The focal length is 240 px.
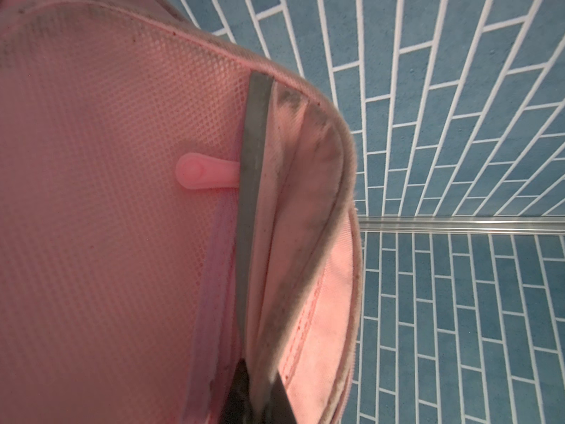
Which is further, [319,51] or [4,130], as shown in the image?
[319,51]

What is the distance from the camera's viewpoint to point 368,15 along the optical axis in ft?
1.012

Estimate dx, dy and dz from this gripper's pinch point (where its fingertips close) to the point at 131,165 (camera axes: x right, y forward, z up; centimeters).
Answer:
(-5.2, 0.5, 7.6)

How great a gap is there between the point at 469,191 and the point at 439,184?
6.7 cm

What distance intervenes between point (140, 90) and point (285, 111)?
6.4 cm

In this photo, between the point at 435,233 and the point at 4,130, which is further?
the point at 435,233

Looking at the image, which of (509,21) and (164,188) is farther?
(509,21)

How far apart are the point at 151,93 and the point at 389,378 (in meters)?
0.745

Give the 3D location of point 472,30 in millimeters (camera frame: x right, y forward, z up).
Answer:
(210, 312, 189)

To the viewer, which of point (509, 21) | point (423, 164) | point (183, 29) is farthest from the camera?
point (423, 164)

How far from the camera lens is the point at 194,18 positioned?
0.329 m

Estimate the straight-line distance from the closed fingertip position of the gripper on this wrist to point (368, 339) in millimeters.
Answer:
673

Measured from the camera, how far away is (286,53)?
1.171 ft

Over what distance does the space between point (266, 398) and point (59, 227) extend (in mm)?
88

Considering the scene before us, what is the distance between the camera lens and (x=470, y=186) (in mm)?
565

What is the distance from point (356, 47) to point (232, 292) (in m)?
0.359

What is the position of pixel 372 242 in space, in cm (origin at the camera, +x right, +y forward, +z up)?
(27.0, 76.4, -9.2)

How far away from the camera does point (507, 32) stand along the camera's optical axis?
1.020ft

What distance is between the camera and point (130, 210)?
0.293 ft

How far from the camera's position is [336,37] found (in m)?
0.332

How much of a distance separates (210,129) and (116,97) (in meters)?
0.041

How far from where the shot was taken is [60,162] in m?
0.081

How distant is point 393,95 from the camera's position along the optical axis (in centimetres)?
39.5

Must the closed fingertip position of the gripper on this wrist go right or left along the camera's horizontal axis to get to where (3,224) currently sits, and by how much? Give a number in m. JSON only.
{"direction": "left", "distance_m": 0.078}

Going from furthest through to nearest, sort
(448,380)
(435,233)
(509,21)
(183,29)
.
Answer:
(435,233), (448,380), (509,21), (183,29)

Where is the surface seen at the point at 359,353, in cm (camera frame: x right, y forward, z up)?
(20.5, 64.8, -36.1)

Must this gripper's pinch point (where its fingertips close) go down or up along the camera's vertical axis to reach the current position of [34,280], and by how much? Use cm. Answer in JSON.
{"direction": "up", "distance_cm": 3.7}
